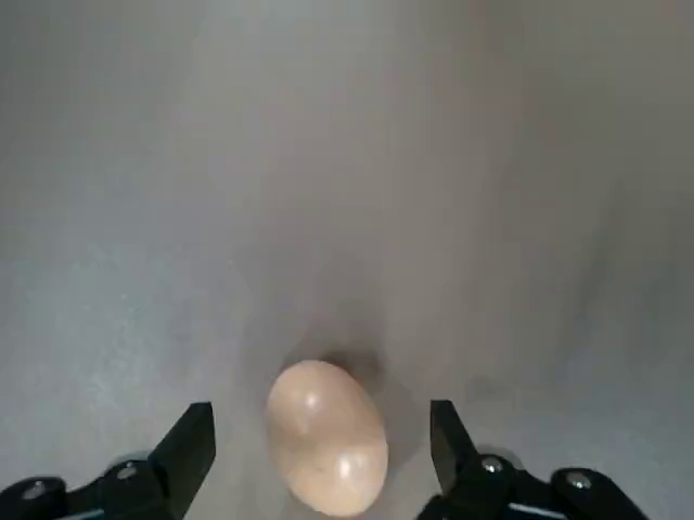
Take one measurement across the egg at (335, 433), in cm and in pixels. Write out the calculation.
True span ≈ 4.2 cm
Endpoints: (277, 465), (378, 411)
Span in pixels = √((378 - 277)² + (465 - 411)²) = 115 px
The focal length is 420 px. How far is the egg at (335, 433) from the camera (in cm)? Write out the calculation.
Distance from the camera = focal length · true span / span in pixels = 420 · 4.2 / 115 = 15.3 cm
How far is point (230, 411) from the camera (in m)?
0.181
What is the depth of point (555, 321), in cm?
18.1
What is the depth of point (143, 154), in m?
0.190
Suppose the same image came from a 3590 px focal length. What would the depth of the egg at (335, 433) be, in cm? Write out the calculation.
Distance from the camera = focal length · true span / span in pixels = 3590 · 4.2 / 115 = 131.1 cm
